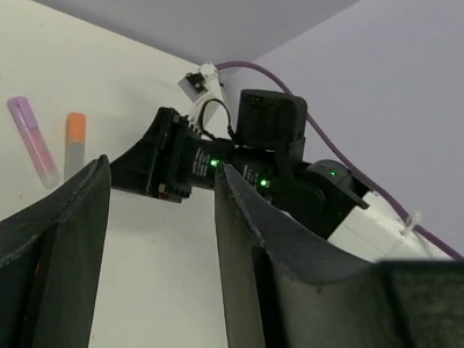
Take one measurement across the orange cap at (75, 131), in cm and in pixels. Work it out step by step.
Physical size ≈ 4.1 cm
Endpoints: (75, 113), (75, 142)
Size in the image = 142 − 113 = 29 px
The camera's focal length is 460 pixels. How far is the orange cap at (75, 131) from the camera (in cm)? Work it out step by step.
Depth = focal length × physical size ÷ size in the image = 460 × 4.1 ÷ 29 = 65.0 cm
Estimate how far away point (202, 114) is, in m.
0.542
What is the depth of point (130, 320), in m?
0.568
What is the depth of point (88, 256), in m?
0.115
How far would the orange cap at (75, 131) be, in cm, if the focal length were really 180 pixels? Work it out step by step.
Depth = focal length × physical size ÷ size in the image = 180 × 4.1 ÷ 29 = 25.4 cm
